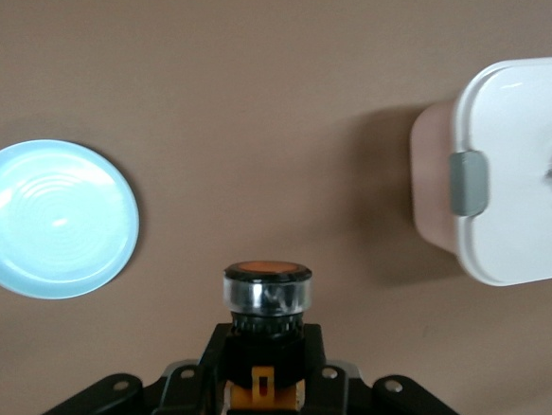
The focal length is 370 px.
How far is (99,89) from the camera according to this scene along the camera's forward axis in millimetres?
440

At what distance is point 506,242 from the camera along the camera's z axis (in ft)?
1.244

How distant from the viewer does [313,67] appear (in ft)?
1.573

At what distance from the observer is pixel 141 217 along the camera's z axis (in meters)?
0.463

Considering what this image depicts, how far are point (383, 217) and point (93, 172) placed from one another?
1.251 feet

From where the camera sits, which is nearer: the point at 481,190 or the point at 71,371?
the point at 481,190

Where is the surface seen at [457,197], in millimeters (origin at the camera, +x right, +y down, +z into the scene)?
(185, -10, 365)

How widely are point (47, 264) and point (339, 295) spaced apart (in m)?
0.377

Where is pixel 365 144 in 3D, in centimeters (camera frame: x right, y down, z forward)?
(12.2, -8.6, 50.2)

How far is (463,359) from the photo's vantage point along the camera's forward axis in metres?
0.568

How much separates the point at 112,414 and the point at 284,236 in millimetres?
401

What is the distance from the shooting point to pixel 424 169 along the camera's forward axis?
460 mm

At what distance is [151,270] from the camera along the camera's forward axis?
472 millimetres

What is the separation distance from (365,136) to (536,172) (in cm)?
20.7

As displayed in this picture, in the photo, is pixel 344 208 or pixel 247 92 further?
pixel 344 208

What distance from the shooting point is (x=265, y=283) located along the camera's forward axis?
0.452ft

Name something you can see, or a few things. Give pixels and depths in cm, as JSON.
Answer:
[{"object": "orange switch", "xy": [267, 292], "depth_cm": 13.7}]

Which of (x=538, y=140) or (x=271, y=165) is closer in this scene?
(x=538, y=140)
